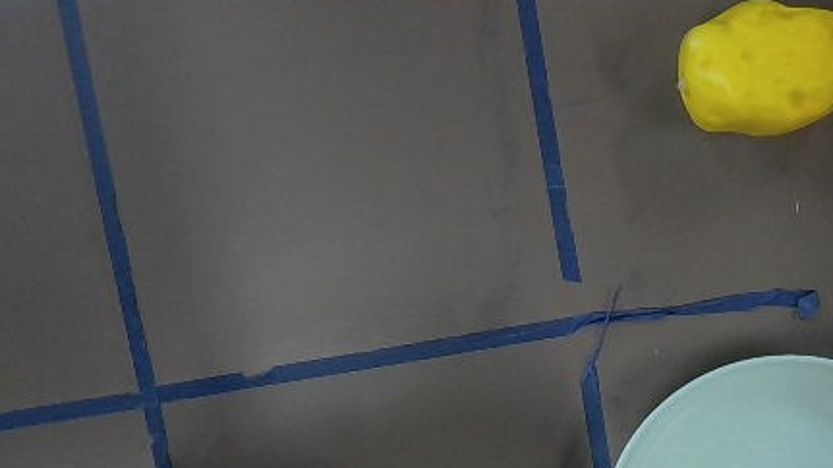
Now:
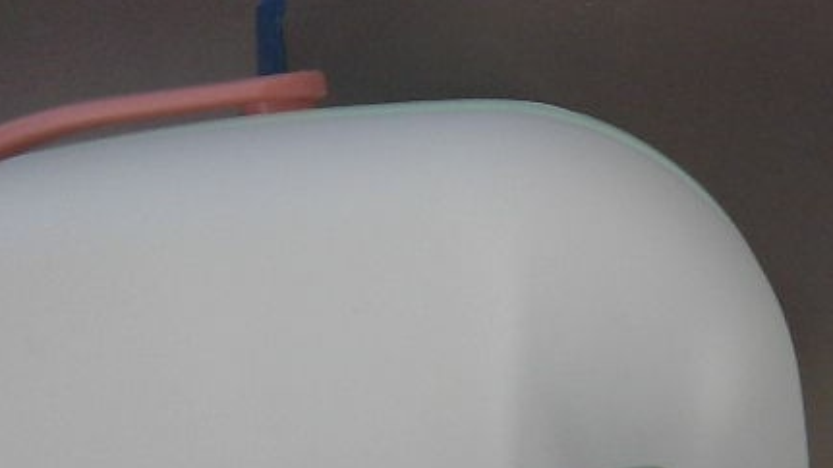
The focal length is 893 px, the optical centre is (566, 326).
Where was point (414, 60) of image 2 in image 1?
[250, 453]
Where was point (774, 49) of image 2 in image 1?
[458, 399]
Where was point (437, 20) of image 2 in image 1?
[258, 428]
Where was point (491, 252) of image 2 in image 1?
out of view
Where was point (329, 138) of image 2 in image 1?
out of view
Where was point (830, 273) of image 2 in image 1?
out of view
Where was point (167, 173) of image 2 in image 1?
out of view
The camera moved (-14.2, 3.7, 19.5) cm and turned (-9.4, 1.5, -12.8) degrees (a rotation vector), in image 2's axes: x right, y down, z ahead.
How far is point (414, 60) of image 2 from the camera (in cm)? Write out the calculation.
In image 1: (250, 453)
Lens distortion: small
Corrected for the turn = (250, 453) rotated by (9.4, -1.5, 12.8) degrees = (221, 231)
Shift in x = 221 - 414 = -193 px
Pixels from centre = 221 - 566 = -345 px
Depth = (focal length * move right - pixels from centre * move ahead) / shift = (893 * (-14.2) - (-345) * 19.5) / (-193) = (-12680.6 - (-6727.5)) / (-193) = -5953.1 / (-193) = 30.8 cm
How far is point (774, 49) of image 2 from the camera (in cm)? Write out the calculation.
In image 1: (458, 399)
Lens distortion: small
Corrected for the turn = (458, 399) rotated by (9.4, -1.5, 12.8) degrees = (437, 225)
Shift in x = 437 - 774 = -337 px
Pixels from centre = 437 - 566 = -129 px
Depth = (focal length * move right - pixels from centre * move ahead) / shift = (893 * (-14.2) - (-129) * 19.5) / (-337) = (-12680.6 - (-2515.5)) / (-337) = -10165.1 / (-337) = 30.2 cm
